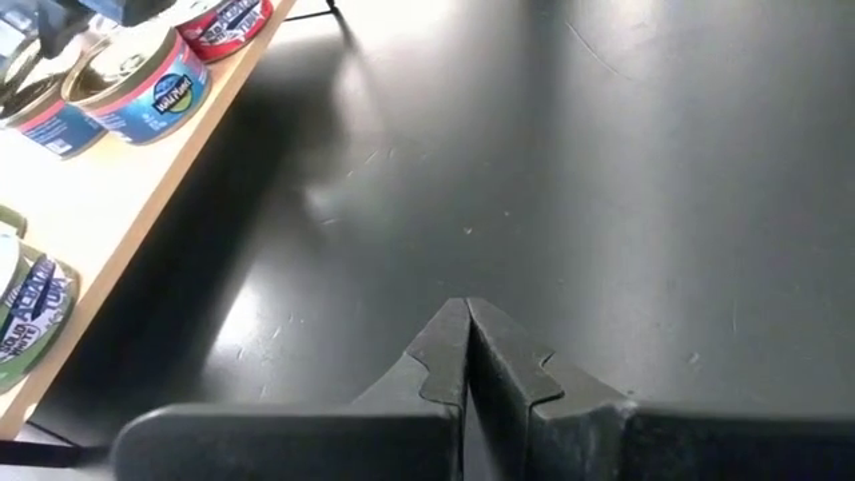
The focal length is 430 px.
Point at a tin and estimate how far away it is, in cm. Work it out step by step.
Pixel: (138, 80)
Endpoints: (100, 122), (182, 40)
Apparent size = √((182 - 100)² + (122 - 40)²) = 116 px
Actual size ≈ 7.5 cm
Distance = focal length × actual size / apparent size = 430 × 7.5 / 116 = 27.8 cm
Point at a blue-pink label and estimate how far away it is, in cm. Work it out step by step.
Pixel: (164, 99)
Endpoints: (116, 133), (201, 61)
Apparent size = √((201 - 116)² + (133 - 61)²) = 111 px
Actual size ≈ 7.4 cm
Distance = focal length × actual size / apparent size = 430 × 7.4 / 111 = 28.7 cm
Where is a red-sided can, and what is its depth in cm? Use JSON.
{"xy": [218, 24], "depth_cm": 30.7}
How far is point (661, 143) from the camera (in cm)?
21.3
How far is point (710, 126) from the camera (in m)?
0.209
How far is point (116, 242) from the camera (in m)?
0.250
